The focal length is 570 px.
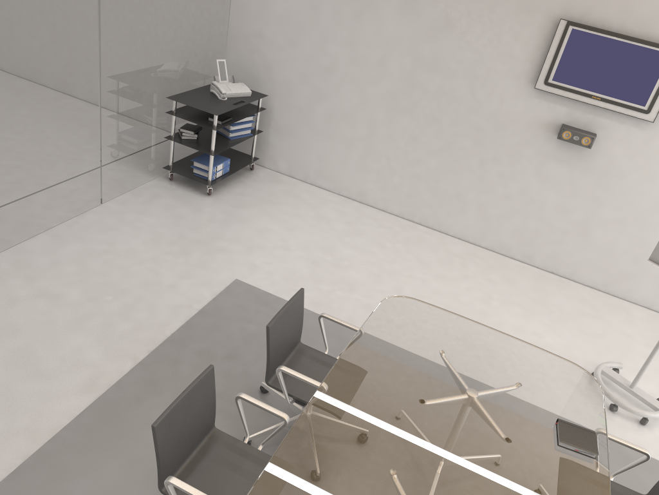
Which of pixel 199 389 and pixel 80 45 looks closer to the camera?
pixel 199 389

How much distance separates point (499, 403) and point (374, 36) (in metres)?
3.83

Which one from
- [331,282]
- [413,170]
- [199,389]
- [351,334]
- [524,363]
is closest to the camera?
[199,389]

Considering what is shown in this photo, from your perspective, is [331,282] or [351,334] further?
[331,282]

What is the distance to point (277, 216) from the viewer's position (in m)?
5.61

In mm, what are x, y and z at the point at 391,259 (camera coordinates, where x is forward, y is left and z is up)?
(5330, -580, -111)

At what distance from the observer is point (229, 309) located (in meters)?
4.24

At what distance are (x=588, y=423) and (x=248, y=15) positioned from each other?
492cm

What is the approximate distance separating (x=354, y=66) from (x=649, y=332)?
3.70 meters

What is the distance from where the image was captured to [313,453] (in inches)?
94.1

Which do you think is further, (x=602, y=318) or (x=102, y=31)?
(x=602, y=318)

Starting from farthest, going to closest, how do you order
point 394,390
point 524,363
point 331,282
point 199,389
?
point 331,282
point 524,363
point 394,390
point 199,389

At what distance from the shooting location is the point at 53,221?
467 centimetres

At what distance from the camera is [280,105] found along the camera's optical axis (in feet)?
20.2

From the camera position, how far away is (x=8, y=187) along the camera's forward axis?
4130 millimetres

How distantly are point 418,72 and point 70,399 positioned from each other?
4.06 metres

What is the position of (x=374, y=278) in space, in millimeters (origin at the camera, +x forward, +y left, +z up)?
(4989, -391, -273)

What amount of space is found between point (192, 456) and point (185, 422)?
0.77 ft

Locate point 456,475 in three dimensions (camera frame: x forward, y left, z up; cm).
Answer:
(244, -54, -97)

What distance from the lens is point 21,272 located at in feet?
13.5

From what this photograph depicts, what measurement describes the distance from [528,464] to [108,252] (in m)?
3.44

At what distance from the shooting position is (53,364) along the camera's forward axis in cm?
346

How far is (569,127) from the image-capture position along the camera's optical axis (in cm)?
505
